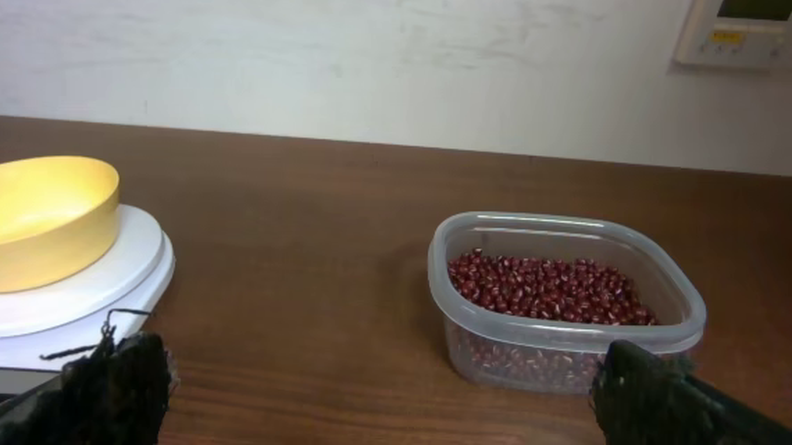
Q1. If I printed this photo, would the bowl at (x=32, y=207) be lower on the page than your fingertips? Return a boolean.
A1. False

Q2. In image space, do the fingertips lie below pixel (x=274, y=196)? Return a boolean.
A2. True

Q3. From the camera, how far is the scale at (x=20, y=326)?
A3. Around 271 mm

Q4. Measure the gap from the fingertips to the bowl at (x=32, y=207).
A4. Around 378 mm

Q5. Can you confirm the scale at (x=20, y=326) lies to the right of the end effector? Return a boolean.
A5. False

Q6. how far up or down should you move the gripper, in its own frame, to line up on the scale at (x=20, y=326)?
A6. Down: 115 mm

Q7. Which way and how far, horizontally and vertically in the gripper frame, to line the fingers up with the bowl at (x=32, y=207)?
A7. Left: 280 mm, down: 84 mm

